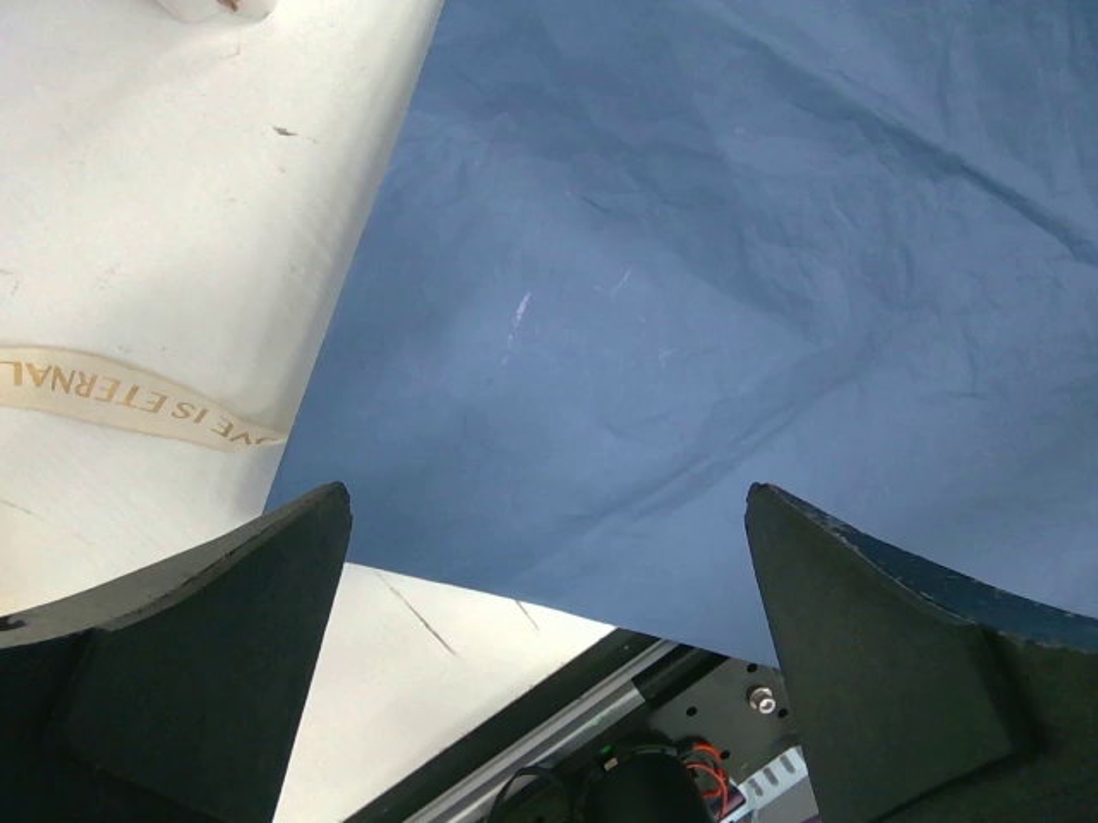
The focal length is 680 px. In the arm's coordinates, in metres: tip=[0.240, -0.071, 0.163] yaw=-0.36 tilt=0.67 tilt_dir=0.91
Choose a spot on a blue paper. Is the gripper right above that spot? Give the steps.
Blue paper: pixel (692, 249)
Where the gripper would land: (474, 384)
Error right in the image ≈ 0.097 m
Error up in the image ≈ 0.055 m
Image right, in the arm's axes = (cos(yaw), sin(yaw)) = (cos(-0.36), sin(-0.36)) = (0.936, -0.352)
Image up, in the arm's axes = (-sin(yaw), cos(yaw)) = (0.352, 0.936)
Move = error right × image right + error up × image up = 0.097 × (0.936, -0.352) + 0.055 × (0.352, 0.936) = (0.110, 0.017) m
Goal = tip + move = (0.240, -0.071) + (0.110, 0.017) = (0.350, -0.054) m
Length of the move = √(0.110² + 0.017²) = 0.111 m
Lined up (within 0.02 m)? 0.111 ≥ 0.02, so no
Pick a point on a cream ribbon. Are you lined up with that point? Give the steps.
Cream ribbon: pixel (55, 381)
Where the gripper would land: (474, 384)
Error right in the image ≈ -0.159 m
Error up in the image ≈ 0.008 m
Image right, in the arm's axes = (cos(yaw), sin(yaw)) = (cos(-0.36), sin(-0.36)) = (0.936, -0.352)
Image up, in the arm's axes = (-sin(yaw), cos(yaw)) = (0.352, 0.936)
Move = error right × image right + error up × image up = -0.159 × (0.936, -0.352) + 0.008 × (0.352, 0.936) = (-0.146, 0.063) m
Goal = tip + move = (0.240, -0.071) + (-0.146, 0.063) = (0.094, -0.008) m
Length of the move = √((-0.146)² + 0.063²) = 0.159 m
Lined up (within 0.02 m)? 0.159 ≥ 0.02, so no
